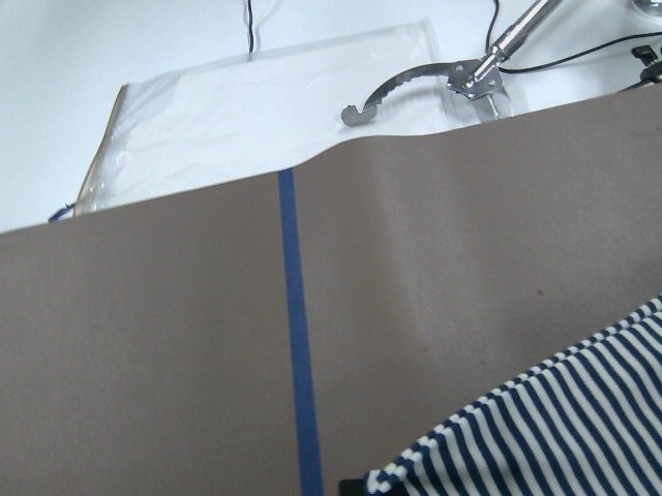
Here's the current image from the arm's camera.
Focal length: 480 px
point x=597, y=361 camera distance (cm) = 18.5
point x=150, y=235 observed depth (cm) = 30.7
nearer of point x=560, y=476 and point x=622, y=271 = point x=560, y=476
point x=536, y=183 depth (from camera) (cm) = 26.7
point x=551, y=194 z-depth (cm) = 26.1
